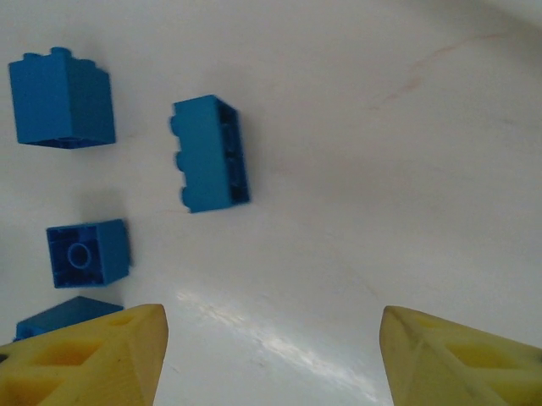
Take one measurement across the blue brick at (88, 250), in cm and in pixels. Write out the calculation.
Physical size ≈ 3.2 cm
Opposite edges: (85, 223), (93, 286)
Size in pixels = √((93 − 85)² + (286 − 223)²) = 64 px
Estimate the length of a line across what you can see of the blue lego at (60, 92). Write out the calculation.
Physical size ≈ 5.2 cm
Opposite edges: (56, 47), (67, 148)
Size in pixels = √((67 − 56)² + (148 − 47)²) = 102 px
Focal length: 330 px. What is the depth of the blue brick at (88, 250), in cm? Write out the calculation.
Distance from the camera = focal length × physical size / size in pixels = 330 × 3.2 / 64 = 16.5 cm
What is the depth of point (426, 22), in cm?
14.5
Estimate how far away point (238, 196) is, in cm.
15.5
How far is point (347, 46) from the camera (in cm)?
15.3
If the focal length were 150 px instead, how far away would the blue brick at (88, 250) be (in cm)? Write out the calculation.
Distance from the camera = focal length × physical size / size in pixels = 150 × 3.2 / 64 = 7.5 cm
